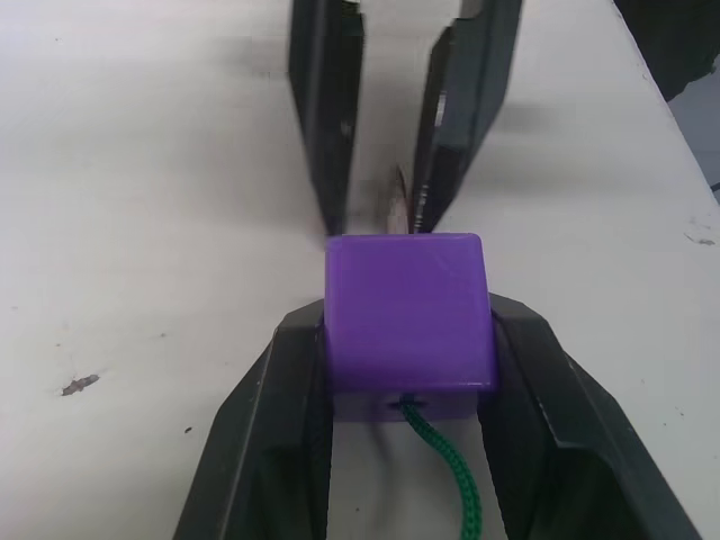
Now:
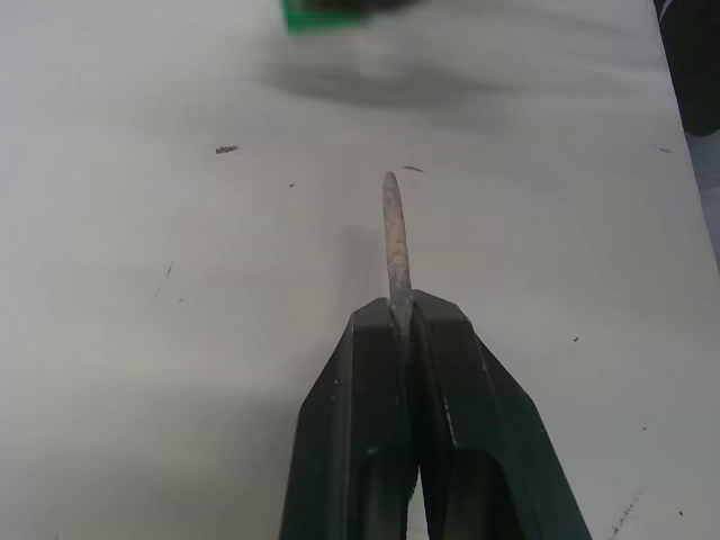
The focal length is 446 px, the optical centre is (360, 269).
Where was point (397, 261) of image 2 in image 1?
moved
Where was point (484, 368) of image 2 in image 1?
on the gripper
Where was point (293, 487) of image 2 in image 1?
on the gripper
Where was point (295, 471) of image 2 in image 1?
on the gripper
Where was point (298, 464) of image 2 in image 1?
on the gripper
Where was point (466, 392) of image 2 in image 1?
on the gripper
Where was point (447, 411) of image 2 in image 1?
on the gripper
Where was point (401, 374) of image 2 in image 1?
on the gripper
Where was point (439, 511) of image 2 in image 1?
on the gripper
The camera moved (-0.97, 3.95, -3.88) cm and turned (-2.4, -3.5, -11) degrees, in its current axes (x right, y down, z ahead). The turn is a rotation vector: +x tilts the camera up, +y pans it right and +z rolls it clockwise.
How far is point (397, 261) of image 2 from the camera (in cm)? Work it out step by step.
Match in image 1: it moved, so can't triangulate
Depth by eye ≈ 10.1 cm
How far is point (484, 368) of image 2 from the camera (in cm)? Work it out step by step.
Match in image 1: it moves with the camera, so can't triangulate
Depth by eye ≈ 6.8 cm
